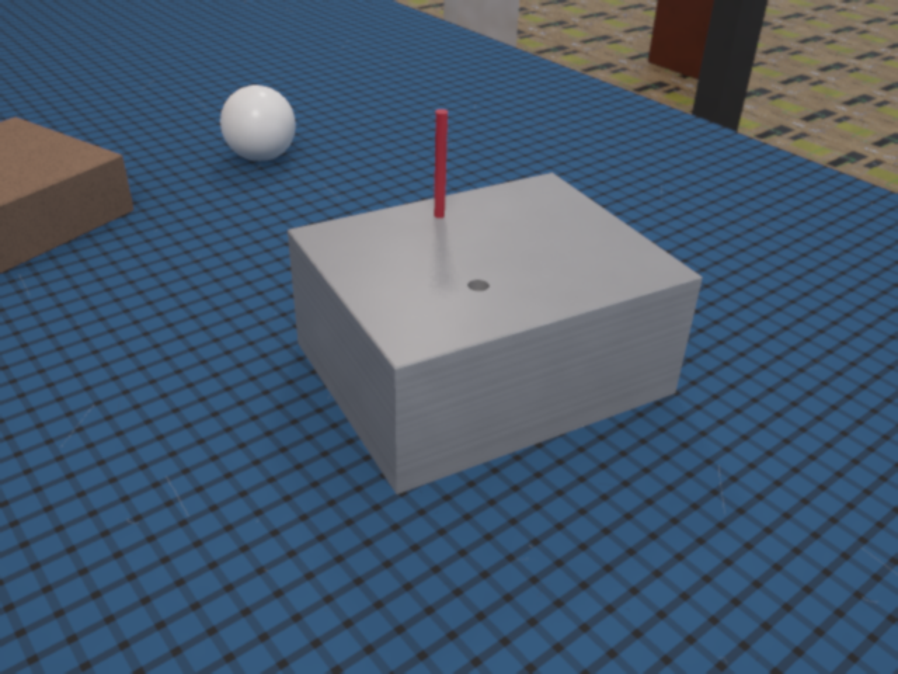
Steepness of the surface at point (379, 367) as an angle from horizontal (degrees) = 90
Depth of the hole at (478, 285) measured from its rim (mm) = 4
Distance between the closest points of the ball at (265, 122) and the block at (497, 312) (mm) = 155
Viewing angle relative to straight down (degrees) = 54
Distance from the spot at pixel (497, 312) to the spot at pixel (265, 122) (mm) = 237
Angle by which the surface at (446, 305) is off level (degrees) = 0
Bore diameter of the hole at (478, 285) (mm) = 7
